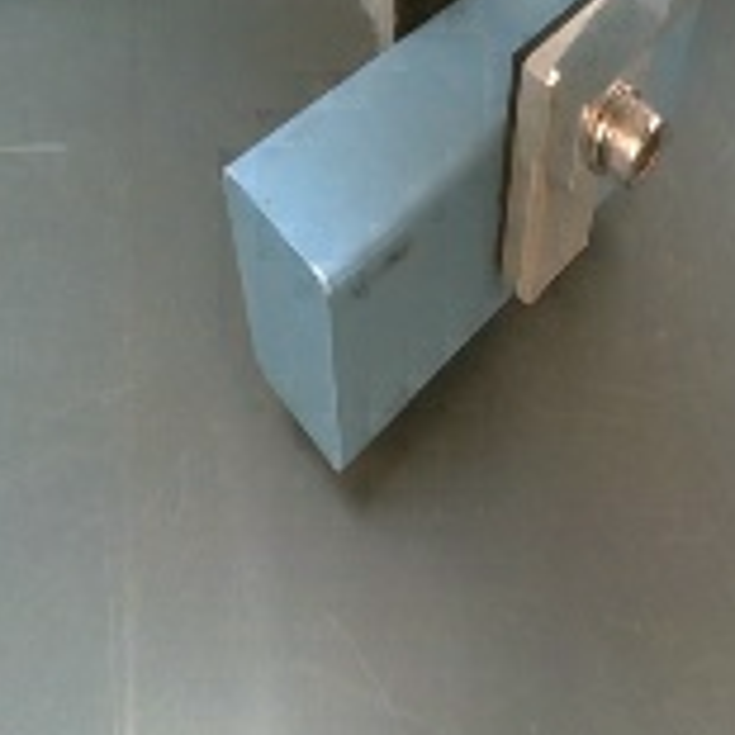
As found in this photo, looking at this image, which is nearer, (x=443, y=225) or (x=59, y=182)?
(x=443, y=225)

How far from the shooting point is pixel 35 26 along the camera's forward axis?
224 mm

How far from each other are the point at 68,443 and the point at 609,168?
115 mm

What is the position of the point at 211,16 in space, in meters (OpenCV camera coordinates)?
(-0.046, -0.079, 0.223)

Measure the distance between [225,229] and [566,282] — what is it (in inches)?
3.28

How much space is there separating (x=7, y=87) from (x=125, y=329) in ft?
0.259

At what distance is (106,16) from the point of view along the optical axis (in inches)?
8.86

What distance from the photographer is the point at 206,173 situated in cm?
19.3

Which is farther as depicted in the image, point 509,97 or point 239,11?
point 239,11

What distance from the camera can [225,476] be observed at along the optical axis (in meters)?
0.154

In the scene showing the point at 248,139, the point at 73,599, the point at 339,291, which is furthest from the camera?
the point at 248,139

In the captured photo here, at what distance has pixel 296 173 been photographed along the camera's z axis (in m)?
0.125

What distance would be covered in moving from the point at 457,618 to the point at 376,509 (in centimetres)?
2.3

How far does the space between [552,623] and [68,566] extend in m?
0.092

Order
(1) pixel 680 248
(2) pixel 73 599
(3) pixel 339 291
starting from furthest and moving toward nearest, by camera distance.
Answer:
(1) pixel 680 248 → (2) pixel 73 599 → (3) pixel 339 291

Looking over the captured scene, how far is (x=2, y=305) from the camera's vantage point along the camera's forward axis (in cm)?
17.6

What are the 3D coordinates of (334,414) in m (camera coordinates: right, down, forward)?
(-0.006, 0.006, 0.135)

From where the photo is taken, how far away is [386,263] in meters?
0.123

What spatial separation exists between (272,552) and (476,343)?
0.185 ft

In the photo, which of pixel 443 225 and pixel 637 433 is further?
pixel 637 433

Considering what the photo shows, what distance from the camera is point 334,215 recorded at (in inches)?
4.77

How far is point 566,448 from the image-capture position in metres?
0.154

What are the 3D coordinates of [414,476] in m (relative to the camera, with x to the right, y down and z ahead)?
(0.010, 0.017, 0.152)
